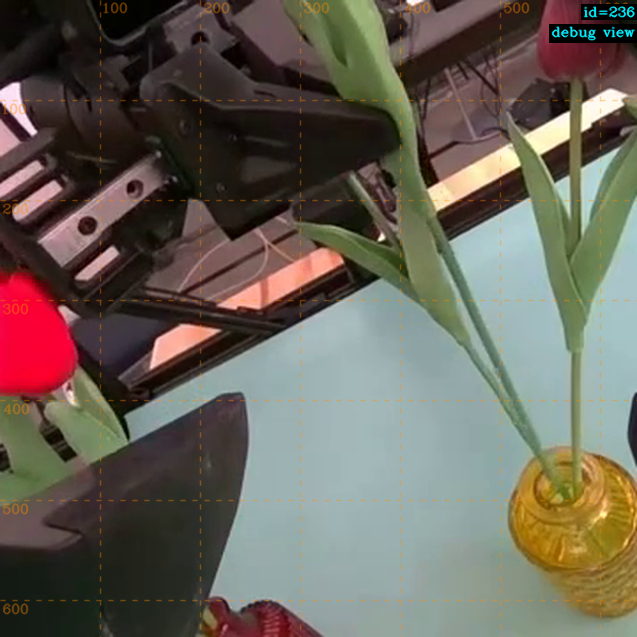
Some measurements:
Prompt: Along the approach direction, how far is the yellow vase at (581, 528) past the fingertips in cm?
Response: 13.6 centimeters

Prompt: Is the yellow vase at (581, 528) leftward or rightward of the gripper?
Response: Right

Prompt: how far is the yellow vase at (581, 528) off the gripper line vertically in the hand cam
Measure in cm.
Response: Down by 14.4 centimeters

